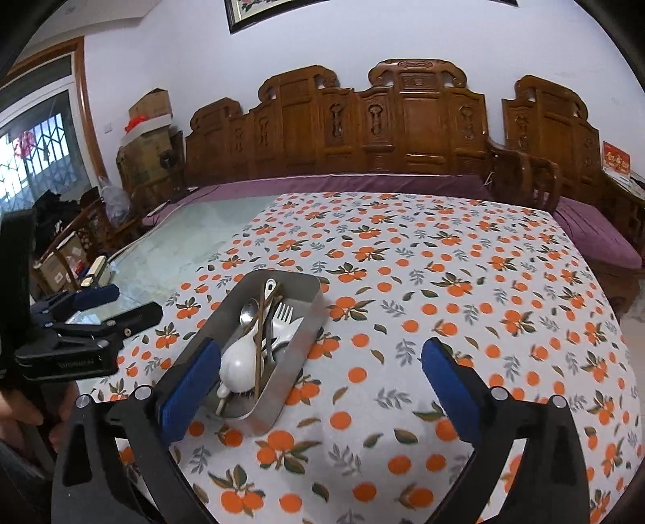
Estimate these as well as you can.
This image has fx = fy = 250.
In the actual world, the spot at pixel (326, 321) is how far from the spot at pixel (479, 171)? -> 46.4 inches.
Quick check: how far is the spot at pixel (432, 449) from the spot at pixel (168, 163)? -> 80.1 inches.
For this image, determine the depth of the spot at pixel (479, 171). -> 39.0 inches.
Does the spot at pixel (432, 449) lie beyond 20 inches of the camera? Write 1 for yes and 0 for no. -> 0
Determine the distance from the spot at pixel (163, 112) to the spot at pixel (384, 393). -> 95.5 inches.
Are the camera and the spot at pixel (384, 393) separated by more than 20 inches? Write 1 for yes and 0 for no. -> 0
